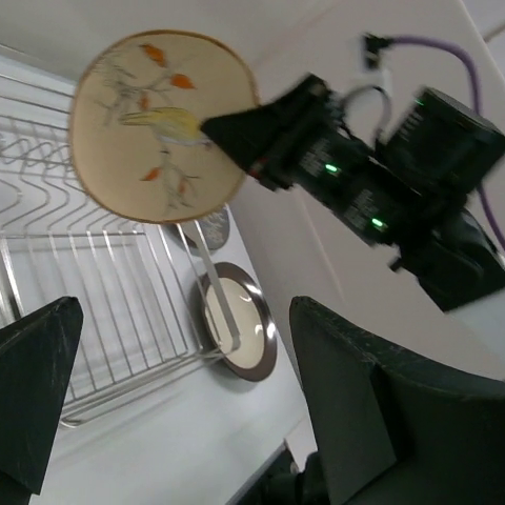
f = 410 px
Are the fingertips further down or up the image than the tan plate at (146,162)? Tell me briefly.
The fingertips are further down in the image.
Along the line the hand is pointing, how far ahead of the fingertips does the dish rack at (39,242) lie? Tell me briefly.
Approximately 25.8 centimeters.
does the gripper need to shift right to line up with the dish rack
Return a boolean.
False
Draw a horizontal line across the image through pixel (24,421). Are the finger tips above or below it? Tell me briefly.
The finger tips appear above pixel (24,421) in the image.
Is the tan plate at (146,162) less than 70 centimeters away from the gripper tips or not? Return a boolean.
True
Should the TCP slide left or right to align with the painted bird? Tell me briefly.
Going by the photo, left.
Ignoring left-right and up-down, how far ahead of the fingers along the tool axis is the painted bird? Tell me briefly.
Looks like 28.2 centimeters.
